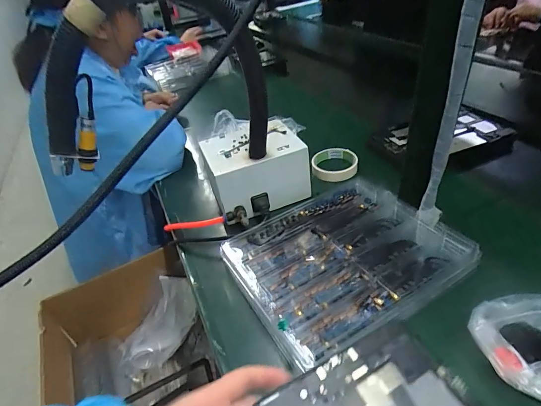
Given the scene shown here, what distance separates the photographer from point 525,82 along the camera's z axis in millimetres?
905

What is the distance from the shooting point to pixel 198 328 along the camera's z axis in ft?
2.557

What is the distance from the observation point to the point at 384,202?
518mm

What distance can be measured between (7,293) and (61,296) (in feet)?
3.317

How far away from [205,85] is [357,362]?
106.9 cm

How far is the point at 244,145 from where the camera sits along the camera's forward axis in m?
0.550

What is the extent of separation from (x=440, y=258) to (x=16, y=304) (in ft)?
5.748

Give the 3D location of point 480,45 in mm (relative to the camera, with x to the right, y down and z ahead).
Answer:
(796, -595, 1241)

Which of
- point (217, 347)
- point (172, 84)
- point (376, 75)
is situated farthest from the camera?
point (376, 75)

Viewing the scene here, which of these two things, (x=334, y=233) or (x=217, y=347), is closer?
(x=217, y=347)

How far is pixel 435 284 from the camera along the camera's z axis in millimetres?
394

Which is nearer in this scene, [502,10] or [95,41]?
[95,41]

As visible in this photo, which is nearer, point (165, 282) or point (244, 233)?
point (244, 233)

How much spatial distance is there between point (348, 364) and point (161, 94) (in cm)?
87.0

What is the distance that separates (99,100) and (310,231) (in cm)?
50.7

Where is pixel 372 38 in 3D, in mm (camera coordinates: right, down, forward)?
(409, -657, 1313)

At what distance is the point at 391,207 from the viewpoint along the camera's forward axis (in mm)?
508

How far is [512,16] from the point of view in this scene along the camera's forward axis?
45.65 inches

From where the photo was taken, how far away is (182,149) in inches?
28.13

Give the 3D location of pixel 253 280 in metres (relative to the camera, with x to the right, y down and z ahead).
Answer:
(-0.022, 0.098, 0.414)

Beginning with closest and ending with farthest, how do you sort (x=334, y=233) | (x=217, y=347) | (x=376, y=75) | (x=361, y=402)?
(x=361, y=402) → (x=217, y=347) → (x=334, y=233) → (x=376, y=75)

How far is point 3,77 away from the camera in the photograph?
33.00 inches

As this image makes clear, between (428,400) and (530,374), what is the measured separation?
0.139m
